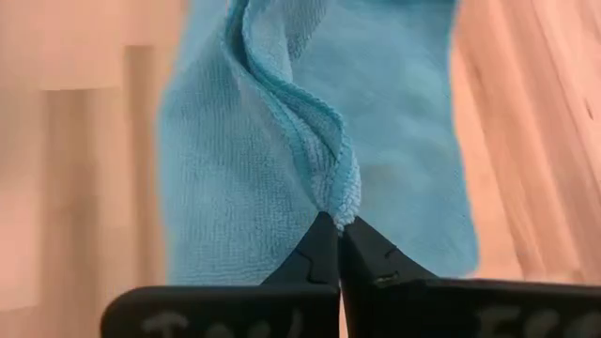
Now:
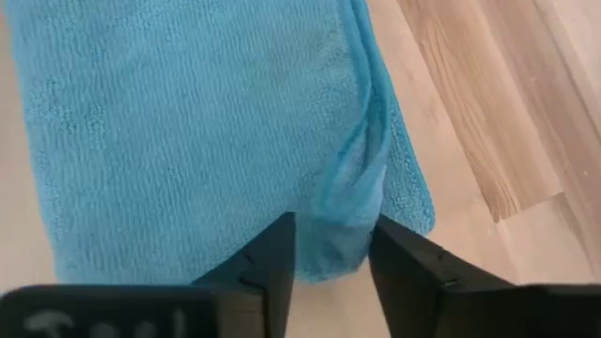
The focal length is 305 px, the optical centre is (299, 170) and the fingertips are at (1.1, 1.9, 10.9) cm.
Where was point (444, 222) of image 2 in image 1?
[486, 268]
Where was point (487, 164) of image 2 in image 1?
[523, 232]
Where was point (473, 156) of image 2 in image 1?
[513, 223]
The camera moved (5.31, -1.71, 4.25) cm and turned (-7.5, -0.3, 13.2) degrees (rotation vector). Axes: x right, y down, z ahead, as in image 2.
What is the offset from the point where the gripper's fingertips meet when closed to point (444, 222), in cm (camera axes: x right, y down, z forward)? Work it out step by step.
Match in image 1: (486, 268)
Lens distortion: small
Corrected for the turn = (486, 268) rotated by (7.5, 0.3, -13.2) degrees = (496, 182)
Disparity in x = 496 - 444 = 52 px
Pixels from centre = 496 - 299 = 197 px
Depth = (focal length × move right - pixels from centre × move ahead) / disparity = (305 × 5.31 - 197 × 4.25) / 52 = (1619.55 - 837.25) / 52 = 782.3 / 52 = 15.0 cm
Right of the camera = (x - centre x) × depth / focal length = (444 - 299) × 15.0 / 305 = 7.1 cm
Down from the camera = (y - centre y) × depth / focal length = (222 - 170) × 15.0 / 305 = 2.6 cm
From the fingertips = (right, down, depth) - fingertips = (7.1, 2.6, 15.0) - (1.1, 1.9, 10.9) = (6.0, 0.7, 4.1) cm
Would closing now pinch that exact spot? no
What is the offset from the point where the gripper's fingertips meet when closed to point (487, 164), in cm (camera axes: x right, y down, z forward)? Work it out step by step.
Match in image 1: (523, 232)
Lens distortion: small
Corrected for the turn = (523, 232) rotated by (7.5, 0.3, -13.2) degrees = (528, 139)
Disparity in x = 528 - 487 = 41 px
Pixels from centre = 528 - 299 = 229 px
Depth = (focal length × move right - pixels from centre × move ahead) / disparity = (305 × 5.31 - 229 × 4.25) / 41 = (1619.55 - 973.25) / 41 = 646.3 / 41 = 15.8 cm
Right of the camera ≈ 9.9 cm
Down from the camera ≈ -0.3 cm
From the fingertips = (right, down, depth) - fingertips = (9.9, -0.3, 15.8) - (1.1, 1.9, 10.9) = (8.8, -2.2, 4.9) cm
Would closing now pinch that exact spot? no
